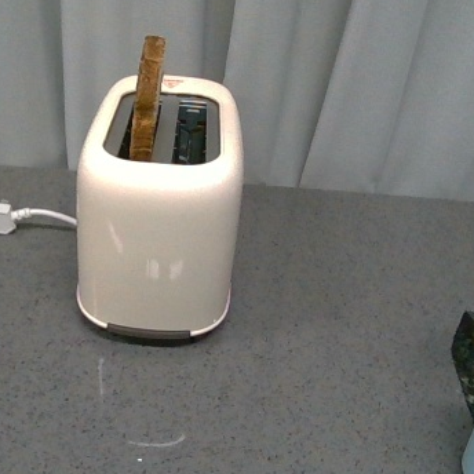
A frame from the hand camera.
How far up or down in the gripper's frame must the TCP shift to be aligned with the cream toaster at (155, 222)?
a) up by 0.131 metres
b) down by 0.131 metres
b
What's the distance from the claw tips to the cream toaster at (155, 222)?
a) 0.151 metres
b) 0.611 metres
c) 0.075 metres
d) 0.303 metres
d
